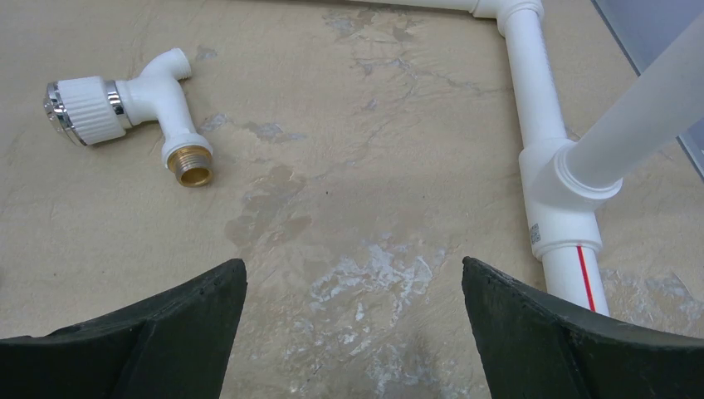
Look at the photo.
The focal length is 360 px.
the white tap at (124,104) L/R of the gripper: Left.
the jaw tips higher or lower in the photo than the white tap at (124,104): Lower.
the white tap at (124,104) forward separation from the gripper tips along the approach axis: 11 cm.
